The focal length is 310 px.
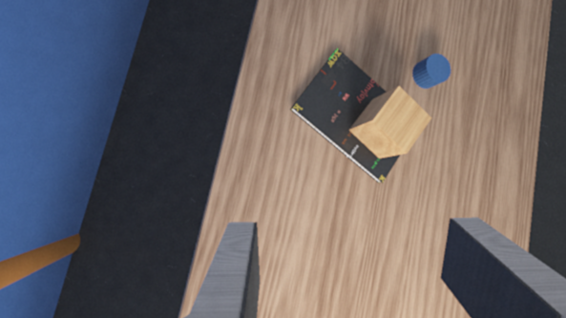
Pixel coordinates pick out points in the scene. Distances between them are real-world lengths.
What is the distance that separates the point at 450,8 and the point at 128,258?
1.07 metres

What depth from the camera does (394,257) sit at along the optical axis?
463mm

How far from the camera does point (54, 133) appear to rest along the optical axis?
0.65 metres

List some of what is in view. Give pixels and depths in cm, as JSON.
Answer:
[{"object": "block", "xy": [390, 123], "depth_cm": 40.0}, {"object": "cap", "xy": [431, 71], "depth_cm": 47.7}, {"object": "book", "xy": [342, 109], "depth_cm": 45.3}]

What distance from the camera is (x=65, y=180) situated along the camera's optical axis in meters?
0.76

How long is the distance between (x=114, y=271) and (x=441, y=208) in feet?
3.15

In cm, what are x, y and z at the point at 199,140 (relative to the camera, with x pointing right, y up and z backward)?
(-29.2, 6.4, -109.0)

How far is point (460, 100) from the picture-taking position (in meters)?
0.53

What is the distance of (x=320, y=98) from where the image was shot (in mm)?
445

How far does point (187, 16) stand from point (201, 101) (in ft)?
1.03

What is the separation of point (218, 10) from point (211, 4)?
31 millimetres

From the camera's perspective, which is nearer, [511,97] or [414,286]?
[414,286]

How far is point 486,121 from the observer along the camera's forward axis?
0.54m

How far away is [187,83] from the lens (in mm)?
1098

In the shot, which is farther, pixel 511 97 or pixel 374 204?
pixel 511 97

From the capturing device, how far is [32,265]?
67.4cm

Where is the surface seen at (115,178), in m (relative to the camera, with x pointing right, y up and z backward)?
(-0.547, -0.062, -1.003)

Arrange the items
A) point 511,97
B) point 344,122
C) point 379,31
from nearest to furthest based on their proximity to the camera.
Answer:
point 344,122 → point 379,31 → point 511,97
